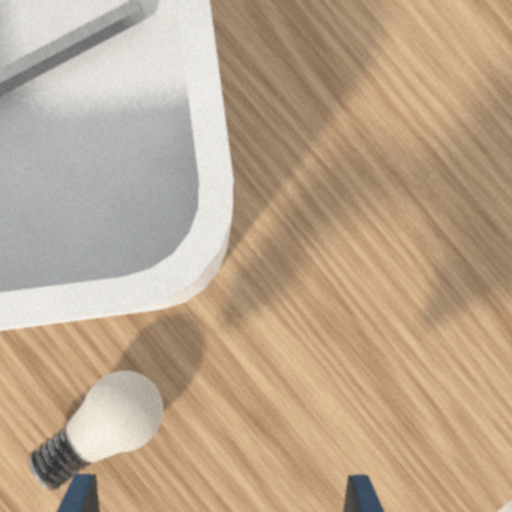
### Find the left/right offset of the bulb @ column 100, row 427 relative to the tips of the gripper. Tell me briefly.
About 0.034 m left, I think.

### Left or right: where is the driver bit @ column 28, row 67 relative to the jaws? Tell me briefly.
From what I can see, left.

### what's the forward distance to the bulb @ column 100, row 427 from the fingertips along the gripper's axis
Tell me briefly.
0.026 m forward.

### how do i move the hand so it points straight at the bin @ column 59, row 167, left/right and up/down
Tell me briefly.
0.053 m left and 0.061 m up should do it.

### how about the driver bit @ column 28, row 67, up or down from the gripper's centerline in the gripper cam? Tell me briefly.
It's up.

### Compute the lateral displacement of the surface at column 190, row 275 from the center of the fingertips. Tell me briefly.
0.006 m left, roughly.

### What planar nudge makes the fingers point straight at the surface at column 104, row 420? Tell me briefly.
Roughly 0.033 m left and 0.002 m up.

